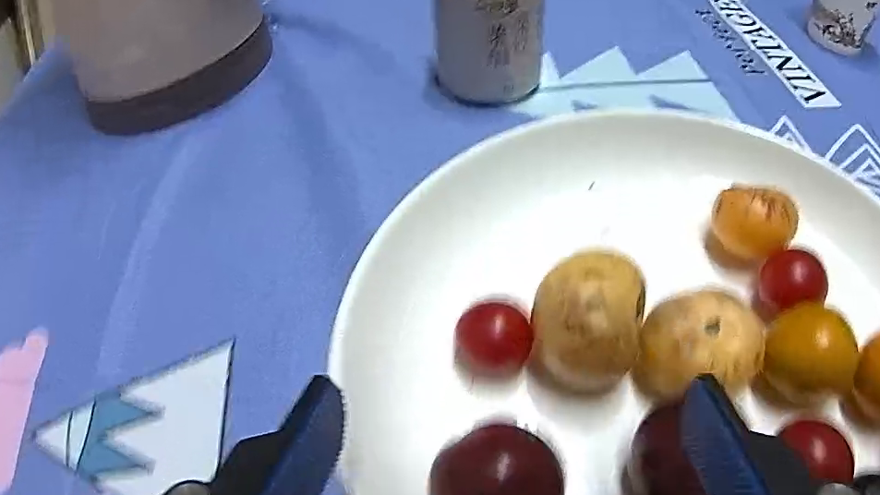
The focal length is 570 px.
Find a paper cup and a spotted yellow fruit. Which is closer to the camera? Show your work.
Paper cup: pixel (847, 9), depth ≈ 37.9 cm
Spotted yellow fruit: pixel (588, 319), depth ≈ 17.3 cm
Comparison: 17.3 < 37.9
Answer: spotted yellow fruit
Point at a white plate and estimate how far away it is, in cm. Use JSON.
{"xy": [607, 162], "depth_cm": 26.7}
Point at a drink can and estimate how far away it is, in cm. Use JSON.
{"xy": [488, 23], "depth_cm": 29.0}
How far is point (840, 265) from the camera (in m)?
0.24
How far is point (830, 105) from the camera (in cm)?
35.1
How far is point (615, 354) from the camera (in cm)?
17.6
